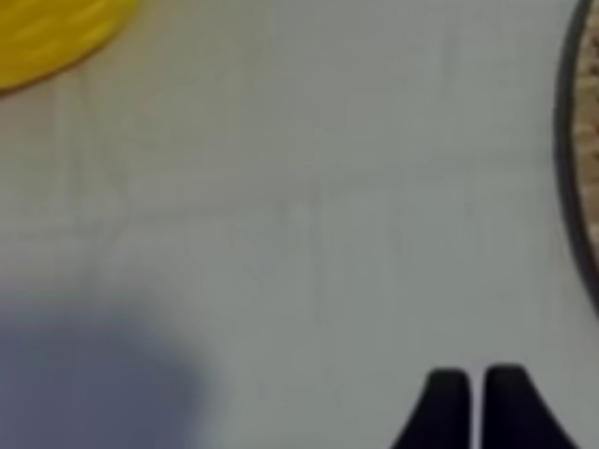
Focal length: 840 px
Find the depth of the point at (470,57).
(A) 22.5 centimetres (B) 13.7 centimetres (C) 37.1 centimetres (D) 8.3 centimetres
C
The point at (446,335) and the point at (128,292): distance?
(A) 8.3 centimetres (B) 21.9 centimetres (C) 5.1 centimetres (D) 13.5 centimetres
D
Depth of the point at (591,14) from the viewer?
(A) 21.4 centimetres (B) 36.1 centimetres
B
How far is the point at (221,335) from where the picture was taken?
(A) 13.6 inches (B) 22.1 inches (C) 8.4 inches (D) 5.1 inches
A
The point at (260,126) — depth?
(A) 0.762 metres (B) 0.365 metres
B
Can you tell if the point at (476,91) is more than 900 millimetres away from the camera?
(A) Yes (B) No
B
